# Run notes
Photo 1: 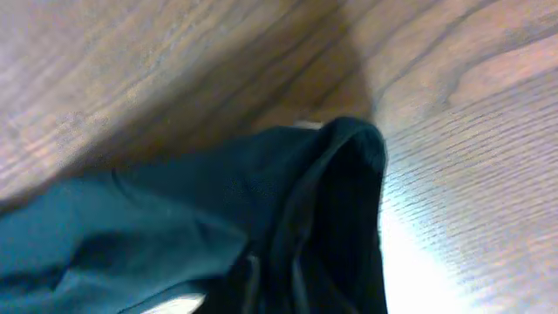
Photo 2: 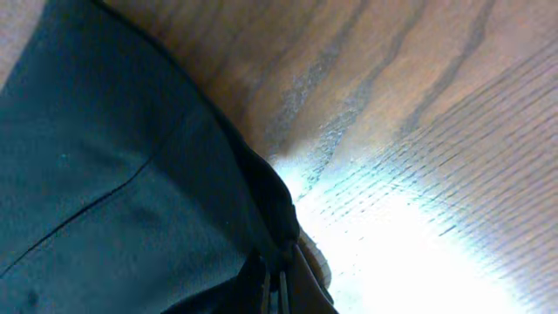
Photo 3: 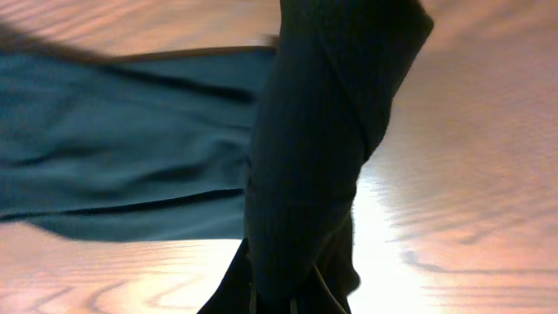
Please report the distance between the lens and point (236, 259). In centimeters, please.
8.0
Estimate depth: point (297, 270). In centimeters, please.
7.2
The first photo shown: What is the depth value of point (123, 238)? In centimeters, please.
20.4
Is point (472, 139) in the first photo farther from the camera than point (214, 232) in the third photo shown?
No.
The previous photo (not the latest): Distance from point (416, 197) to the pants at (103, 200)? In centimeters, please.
14.4
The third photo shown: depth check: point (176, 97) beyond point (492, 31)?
Yes.
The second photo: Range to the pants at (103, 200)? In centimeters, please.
13.1
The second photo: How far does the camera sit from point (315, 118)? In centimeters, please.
11.8
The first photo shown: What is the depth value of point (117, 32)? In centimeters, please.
15.1
